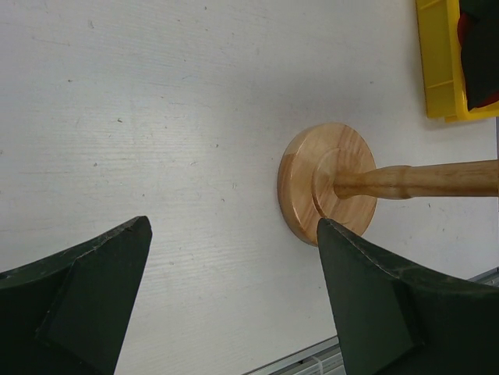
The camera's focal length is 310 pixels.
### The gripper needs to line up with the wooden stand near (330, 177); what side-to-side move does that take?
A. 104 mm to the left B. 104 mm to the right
B.

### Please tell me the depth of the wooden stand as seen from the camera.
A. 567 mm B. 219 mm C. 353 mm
C.

